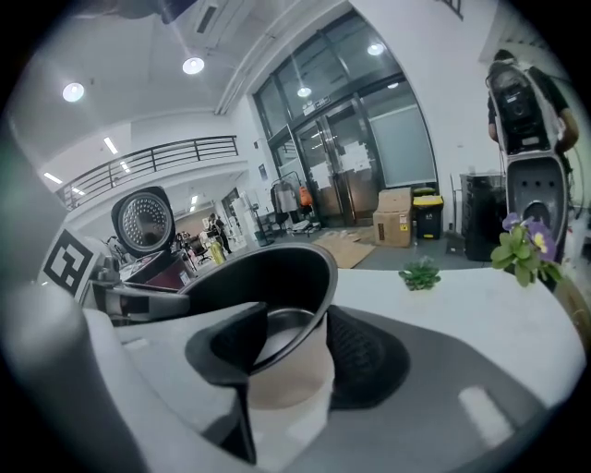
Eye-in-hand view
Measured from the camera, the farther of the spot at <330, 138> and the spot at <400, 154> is the spot at <330, 138>.
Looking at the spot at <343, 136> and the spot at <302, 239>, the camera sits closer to the spot at <343, 136>.
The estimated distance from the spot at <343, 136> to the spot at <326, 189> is 1.16m.
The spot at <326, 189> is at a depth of 2.98m.
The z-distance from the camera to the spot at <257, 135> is 3.24m.
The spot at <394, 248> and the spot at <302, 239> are 1.90m apart.
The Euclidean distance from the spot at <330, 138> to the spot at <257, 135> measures 2.11m.
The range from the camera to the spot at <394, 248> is 1.60m.
